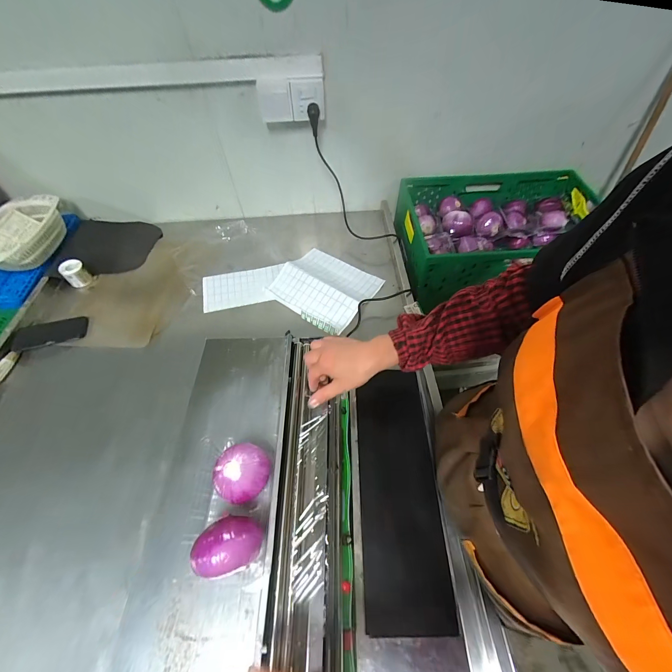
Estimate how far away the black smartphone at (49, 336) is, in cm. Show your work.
Edge pixels: (9, 342), (88, 325)
Real size across the line of sight ≈ 22.0 cm
Size in pixels = sqrt((88 - 9)^2 + (342 - 325)^2) = 81 px
Focal length ≈ 290 px
Distance = focal length * real size / size in pixels = 290 * 22.0 / 81 = 78.8 cm
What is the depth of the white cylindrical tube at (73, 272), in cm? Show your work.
Edge pixels: (64, 260), (86, 287)
Real size across the line of sight ≈ 10.6 cm
Size in pixels = sqrt((86 - 64)^2 + (287 - 260)^2) = 35 px
Distance = focal length * real size / size in pixels = 290 * 10.6 / 35 = 87.8 cm
